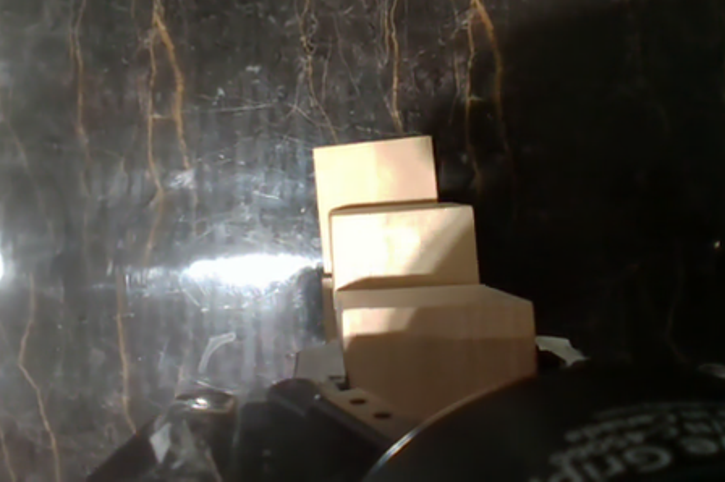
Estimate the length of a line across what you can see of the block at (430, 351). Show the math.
Actual span ≈ 4.4 cm
Opposite edges: (345, 351), (534, 351)
Apparent span = 534 - 345 = 189 px
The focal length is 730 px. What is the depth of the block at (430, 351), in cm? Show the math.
Distance = focal length · actual span / apparent span = 730 · 4.4 / 189 = 17.0 cm
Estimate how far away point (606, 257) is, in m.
0.331
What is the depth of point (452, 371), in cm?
17.3
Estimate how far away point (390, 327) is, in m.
0.175
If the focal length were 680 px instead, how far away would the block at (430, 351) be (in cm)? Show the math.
Distance = focal length · actual span / apparent span = 680 · 4.4 / 189 = 15.8 cm
